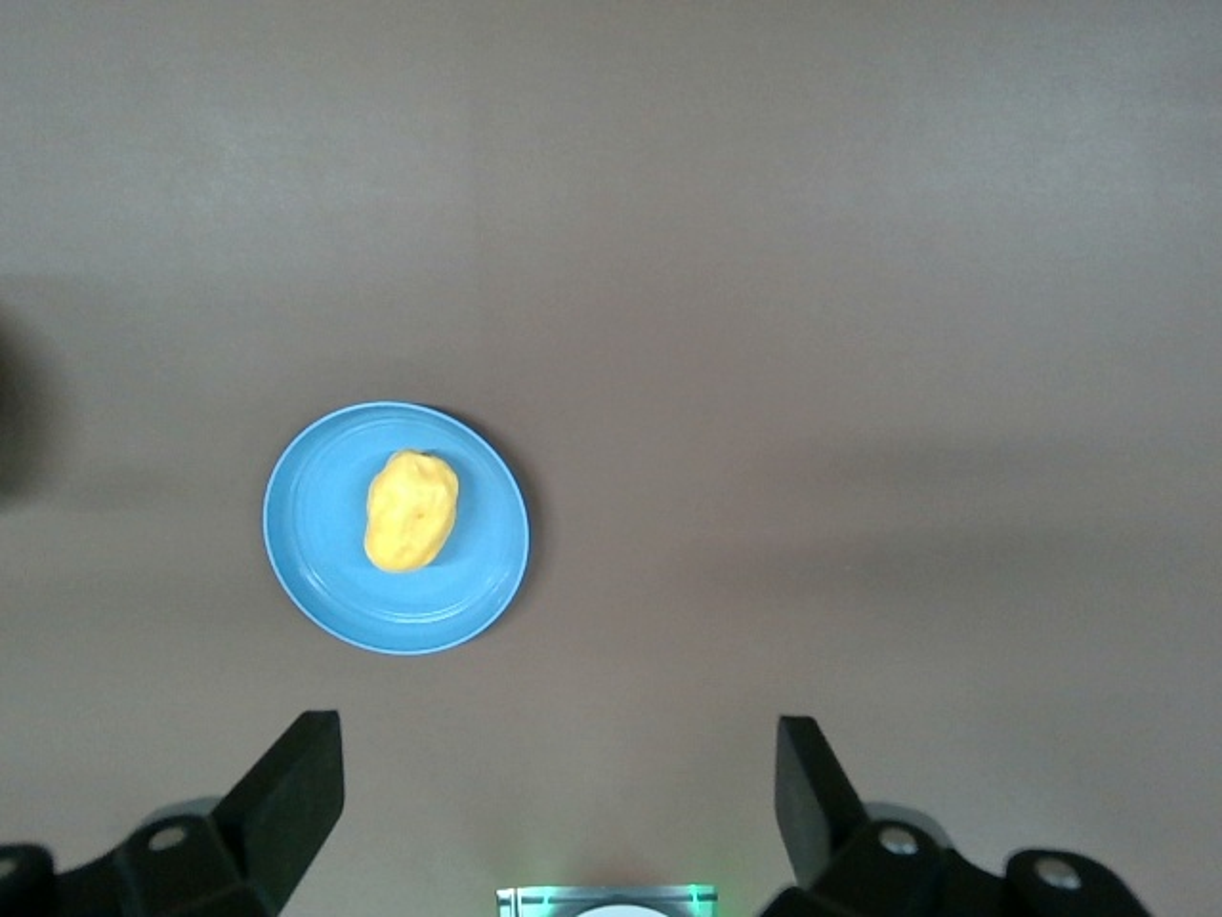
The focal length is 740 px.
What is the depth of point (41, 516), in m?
0.571
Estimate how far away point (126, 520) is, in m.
0.571
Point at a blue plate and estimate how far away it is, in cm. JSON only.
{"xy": [430, 610], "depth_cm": 57.8}
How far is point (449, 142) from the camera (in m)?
0.508
